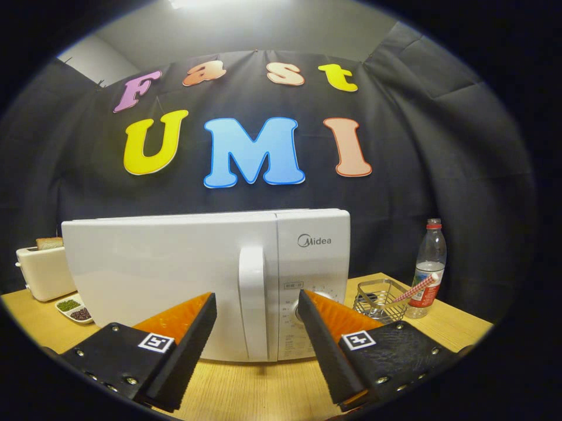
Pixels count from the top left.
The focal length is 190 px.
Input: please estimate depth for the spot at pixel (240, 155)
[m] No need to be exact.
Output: 0.62 metres
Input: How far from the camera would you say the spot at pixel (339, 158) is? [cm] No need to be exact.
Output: 66 centimetres
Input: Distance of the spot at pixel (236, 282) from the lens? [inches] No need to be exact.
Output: 6 inches
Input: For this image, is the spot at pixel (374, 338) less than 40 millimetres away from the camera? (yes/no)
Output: No
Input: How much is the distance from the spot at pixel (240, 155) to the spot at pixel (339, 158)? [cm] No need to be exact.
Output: 36 centimetres
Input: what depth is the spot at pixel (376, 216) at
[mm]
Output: 644 millimetres
